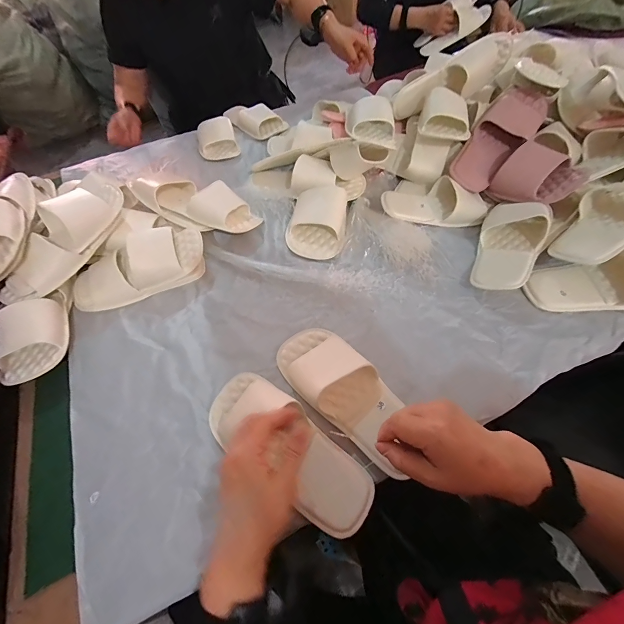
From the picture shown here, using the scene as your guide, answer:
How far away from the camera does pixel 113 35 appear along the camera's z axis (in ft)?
2.983

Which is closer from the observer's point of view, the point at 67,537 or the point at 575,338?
the point at 67,537

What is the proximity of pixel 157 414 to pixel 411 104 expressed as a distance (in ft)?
2.419

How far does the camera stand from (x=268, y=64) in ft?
3.530

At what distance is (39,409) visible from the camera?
17.90 inches

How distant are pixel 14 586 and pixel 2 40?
8.364 ft

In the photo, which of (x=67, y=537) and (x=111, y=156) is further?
(x=111, y=156)

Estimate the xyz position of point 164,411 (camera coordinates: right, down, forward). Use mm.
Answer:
(-199, 135, 433)

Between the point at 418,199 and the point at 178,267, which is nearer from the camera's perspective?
the point at 178,267

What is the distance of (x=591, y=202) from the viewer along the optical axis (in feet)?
1.758

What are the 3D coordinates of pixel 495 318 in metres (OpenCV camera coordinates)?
(0.279, 0.010, 0.487)

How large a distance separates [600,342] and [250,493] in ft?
1.708

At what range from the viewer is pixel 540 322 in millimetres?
476

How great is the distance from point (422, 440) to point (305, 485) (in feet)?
0.524

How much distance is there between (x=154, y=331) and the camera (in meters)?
0.514

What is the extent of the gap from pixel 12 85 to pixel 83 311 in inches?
85.75

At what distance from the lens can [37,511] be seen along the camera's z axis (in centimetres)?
37.8

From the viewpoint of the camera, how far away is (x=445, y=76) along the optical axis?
639 mm

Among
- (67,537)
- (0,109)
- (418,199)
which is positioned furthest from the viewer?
(0,109)

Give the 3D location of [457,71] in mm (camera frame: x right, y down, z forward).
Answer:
(282, -468, 622)

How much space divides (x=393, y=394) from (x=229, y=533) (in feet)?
0.823

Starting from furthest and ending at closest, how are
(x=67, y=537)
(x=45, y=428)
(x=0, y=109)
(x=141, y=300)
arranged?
(x=0, y=109)
(x=141, y=300)
(x=45, y=428)
(x=67, y=537)

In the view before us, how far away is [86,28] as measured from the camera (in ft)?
6.016
